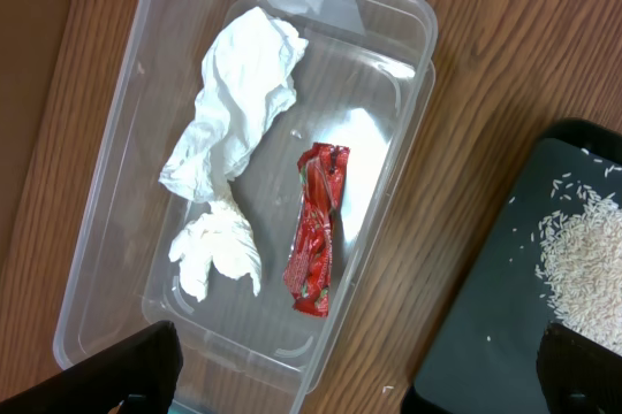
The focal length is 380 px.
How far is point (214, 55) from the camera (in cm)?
28.6
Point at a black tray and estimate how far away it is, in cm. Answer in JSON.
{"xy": [477, 377], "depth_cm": 32.0}
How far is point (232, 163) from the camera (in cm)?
30.9
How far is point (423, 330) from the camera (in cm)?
32.9
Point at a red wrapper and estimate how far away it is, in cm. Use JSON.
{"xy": [323, 161], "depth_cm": 30.7}
